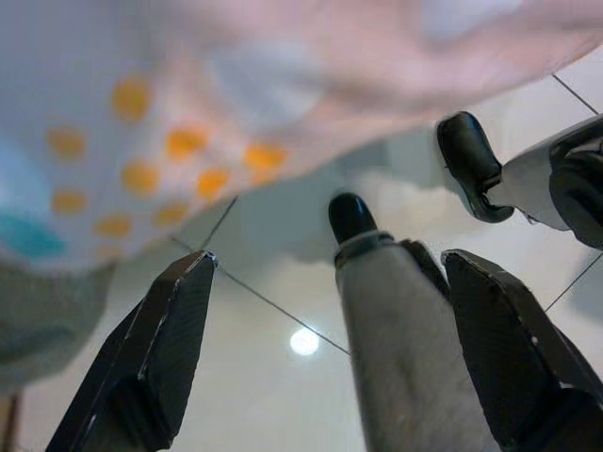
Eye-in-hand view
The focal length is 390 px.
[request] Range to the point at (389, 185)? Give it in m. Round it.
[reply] 0.65 meters from the camera.
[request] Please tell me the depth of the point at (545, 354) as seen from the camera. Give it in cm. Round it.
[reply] Roughly 7 centimeters.
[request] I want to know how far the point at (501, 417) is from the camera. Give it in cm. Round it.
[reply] The depth is 8 centimeters.
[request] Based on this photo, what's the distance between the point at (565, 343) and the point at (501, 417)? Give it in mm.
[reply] Somewhere around 21 millimeters.
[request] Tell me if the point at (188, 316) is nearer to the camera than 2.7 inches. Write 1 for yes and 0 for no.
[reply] 0
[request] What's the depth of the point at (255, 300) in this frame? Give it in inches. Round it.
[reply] The camera is 27 inches from the point at (255, 300).
